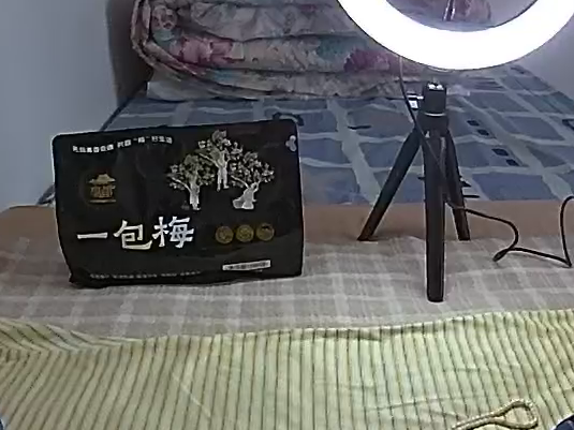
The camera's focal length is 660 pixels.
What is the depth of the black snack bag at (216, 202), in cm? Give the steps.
Physical size ≈ 23.6 cm
Edges: (56, 214), (303, 196)
Apparent size = √((303 − 56)² + (214 − 196)²) = 248 px
Distance from the camera = focal length × physical size / apparent size = 660 × 23.6 / 248 = 62.8 cm
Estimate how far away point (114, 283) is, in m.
0.63
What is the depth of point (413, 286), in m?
0.62
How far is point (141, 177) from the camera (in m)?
0.61
